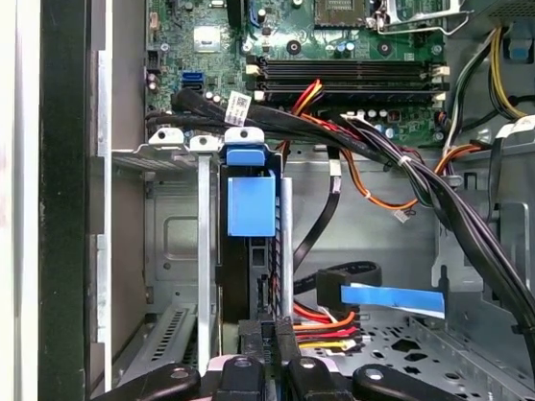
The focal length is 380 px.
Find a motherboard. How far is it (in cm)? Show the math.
Location: (260, 23)
Opposite edges: (148, 48), (443, 48)
Span in pixels = 443 - 148 = 295 px
Actual span ~ 24.1 cm
Depth = focal length * actual span / span in pixels = 380 * 24.1 / 295 = 31.0 cm
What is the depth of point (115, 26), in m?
0.231
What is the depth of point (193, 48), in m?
0.308
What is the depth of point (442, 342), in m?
0.262
